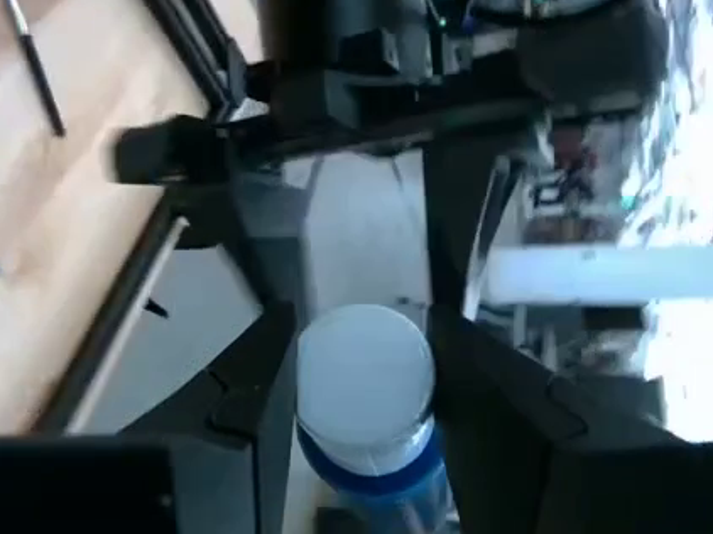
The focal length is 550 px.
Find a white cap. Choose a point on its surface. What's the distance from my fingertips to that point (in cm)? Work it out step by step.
Where the fingertips would meet: pixel (363, 326), depth ≈ 10.9 cm
White cap: pixel (365, 364), depth ≈ 9.5 cm
Ahead = object depth - fingertip depth = 9.5 - 10.9 = -1.4 cm
Right of the fingertips ≈ -0.1 cm
Down from the fingertips ≈ 0.4 cm
Straight-line distance = √(ahead² + right² + down²) = √((-1.4)² + (-0.1)² + 0.4²) = 1.5 cm
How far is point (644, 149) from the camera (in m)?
4.722
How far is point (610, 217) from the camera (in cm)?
483.9
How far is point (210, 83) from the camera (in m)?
0.631
